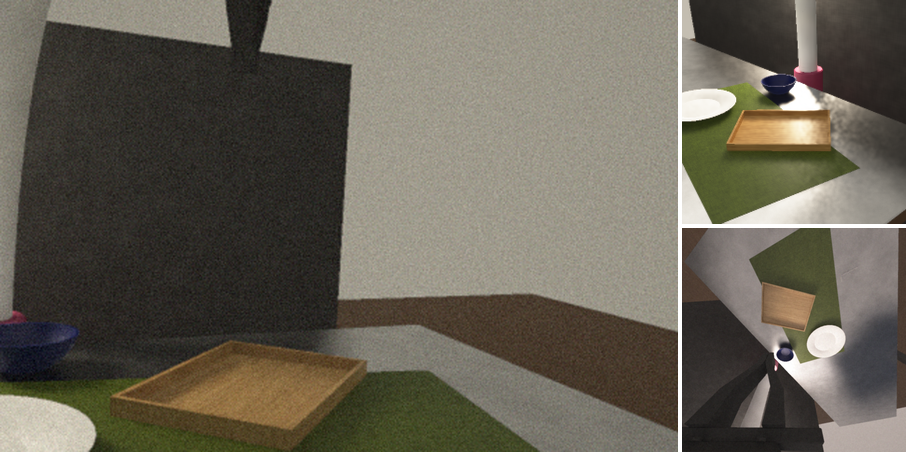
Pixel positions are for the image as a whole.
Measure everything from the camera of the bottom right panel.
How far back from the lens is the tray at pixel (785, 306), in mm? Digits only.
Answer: 354
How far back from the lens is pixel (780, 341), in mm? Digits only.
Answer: 445
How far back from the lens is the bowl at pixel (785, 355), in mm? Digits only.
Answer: 483
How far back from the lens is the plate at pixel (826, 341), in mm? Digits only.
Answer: 437
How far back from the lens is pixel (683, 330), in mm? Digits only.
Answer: 413
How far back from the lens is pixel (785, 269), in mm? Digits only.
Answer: 295
